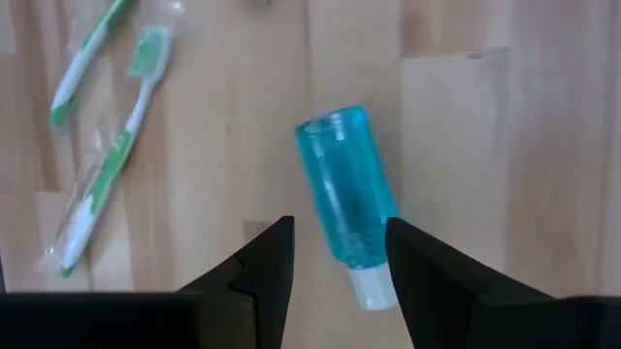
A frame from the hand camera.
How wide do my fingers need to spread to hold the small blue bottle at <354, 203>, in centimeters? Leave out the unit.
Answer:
3.1
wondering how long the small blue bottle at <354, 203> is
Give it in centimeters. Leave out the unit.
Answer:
9.1
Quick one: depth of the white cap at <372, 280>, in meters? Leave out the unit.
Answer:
0.138
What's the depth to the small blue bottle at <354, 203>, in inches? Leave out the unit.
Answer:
5.2
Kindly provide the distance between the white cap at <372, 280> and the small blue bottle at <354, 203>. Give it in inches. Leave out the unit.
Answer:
1.4
